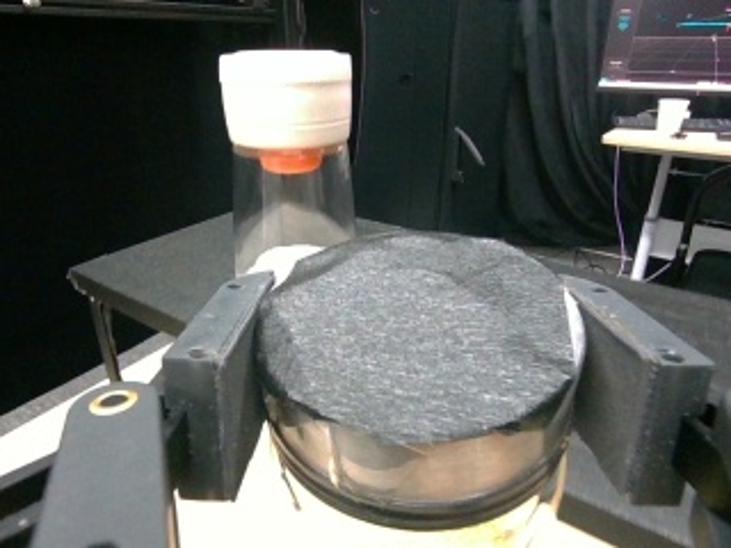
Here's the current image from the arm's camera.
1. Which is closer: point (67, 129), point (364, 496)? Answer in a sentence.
It looks like point (364, 496) is nearer.
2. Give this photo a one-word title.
Grasp
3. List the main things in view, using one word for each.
Gripper, jar, container, table, curtain, cup, desk, screen
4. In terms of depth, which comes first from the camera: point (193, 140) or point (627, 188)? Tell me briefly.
Point (193, 140), I think.
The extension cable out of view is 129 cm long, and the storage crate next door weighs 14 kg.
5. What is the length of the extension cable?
129 cm
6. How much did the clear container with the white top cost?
The photo doesn't show what it cost, so I can't tell.
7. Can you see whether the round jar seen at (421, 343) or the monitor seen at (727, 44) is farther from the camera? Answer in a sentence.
The monitor, it's more distant.
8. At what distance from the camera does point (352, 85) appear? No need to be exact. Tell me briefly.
170 cm from the camera.
